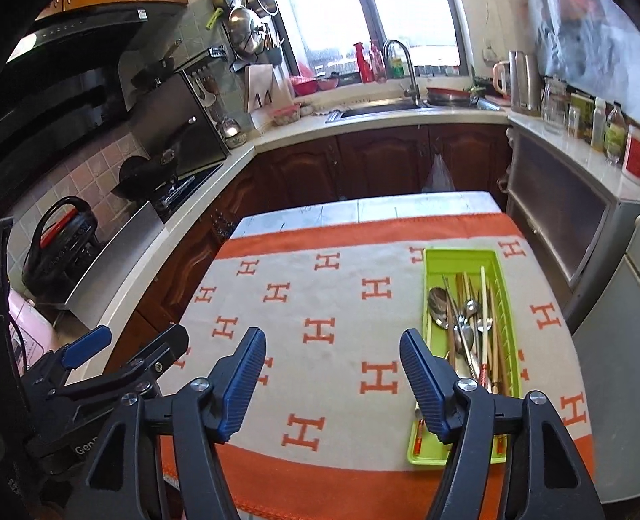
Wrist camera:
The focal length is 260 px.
Out of the surface at (315, 123) and the green utensil tray near (437, 451), the one further from the camera is the surface at (315, 123).
Of the surface at (520, 119) and the lime-green slotted plastic tray near (461, 263), the one with the larger depth is the surface at (520, 119).
Of the surface at (312, 285) and the surface at (502, 296), the one farther from the camera is the surface at (312, 285).
The estimated distance from the lime-green slotted plastic tray near (461, 263) to the green utensil tray near (437, 451) is 27.5 centimeters.
